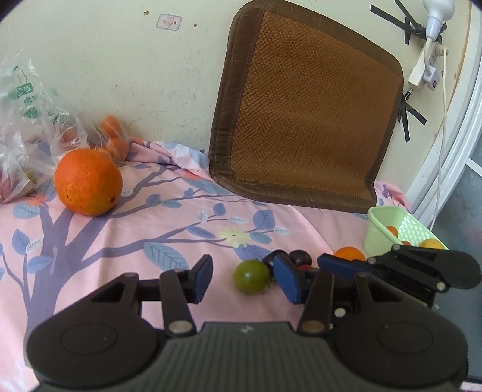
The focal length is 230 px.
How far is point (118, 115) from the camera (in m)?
0.288
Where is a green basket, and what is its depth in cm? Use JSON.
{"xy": [379, 240], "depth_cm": 25.7}
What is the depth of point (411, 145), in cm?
48.8
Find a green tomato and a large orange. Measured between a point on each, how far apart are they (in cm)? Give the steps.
Green tomato: at (251, 276), depth ~ 16.5 cm
Large orange: at (87, 180), depth ~ 15.6 cm
Gap across the image ~ 15.9 cm
Depth gap = 16.5 - 15.6 = 0.9 cm
Straight-line distance = sqrt(gap across the image**2 + depth gap**2) = sqrt(15.9**2 + 0.9**2) = 15.9 cm
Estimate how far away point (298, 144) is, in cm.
38.5
